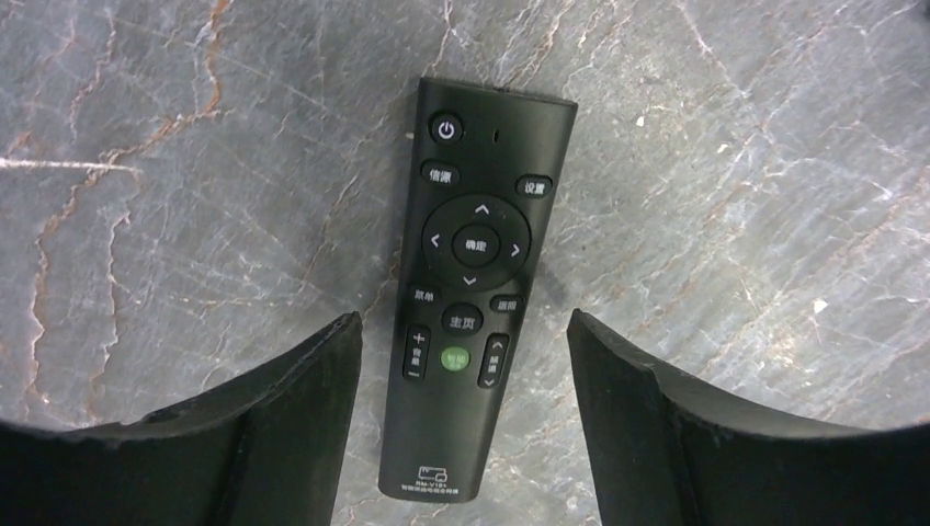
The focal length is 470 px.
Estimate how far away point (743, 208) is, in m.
0.143
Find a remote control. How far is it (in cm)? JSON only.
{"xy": [492, 134], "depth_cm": 11.6}
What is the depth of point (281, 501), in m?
0.085
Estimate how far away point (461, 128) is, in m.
0.114
